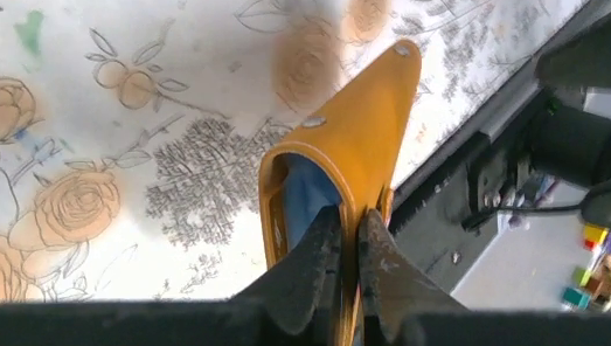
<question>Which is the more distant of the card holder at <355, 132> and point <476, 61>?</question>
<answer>point <476, 61></answer>
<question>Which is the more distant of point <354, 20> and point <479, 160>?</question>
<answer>point <479, 160></answer>
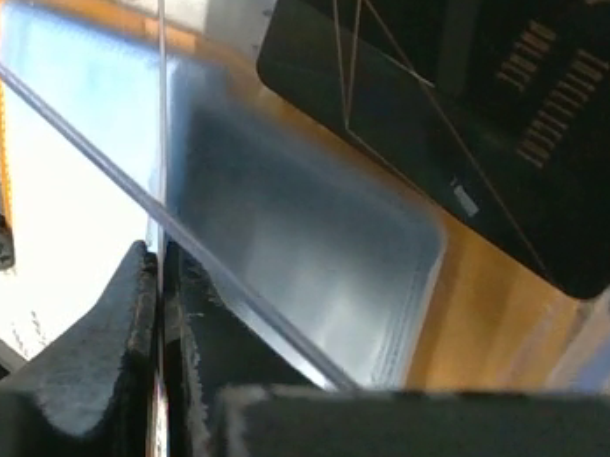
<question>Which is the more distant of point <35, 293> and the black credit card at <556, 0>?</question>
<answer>point <35, 293></answer>
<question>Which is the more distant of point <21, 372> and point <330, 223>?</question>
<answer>point <330, 223></answer>
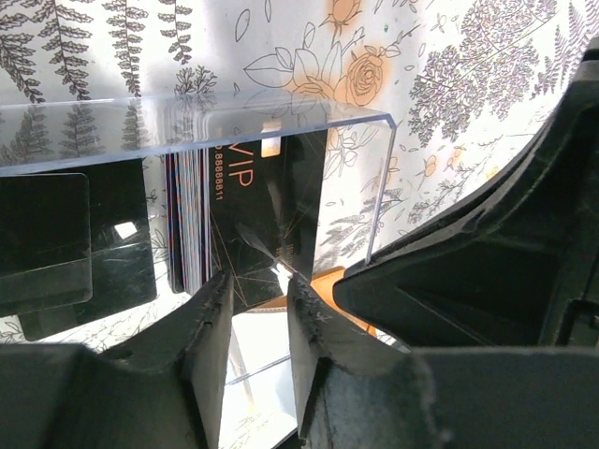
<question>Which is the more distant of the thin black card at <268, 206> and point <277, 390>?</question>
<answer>point <277, 390></answer>
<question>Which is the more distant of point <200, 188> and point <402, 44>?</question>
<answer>point <402, 44></answer>
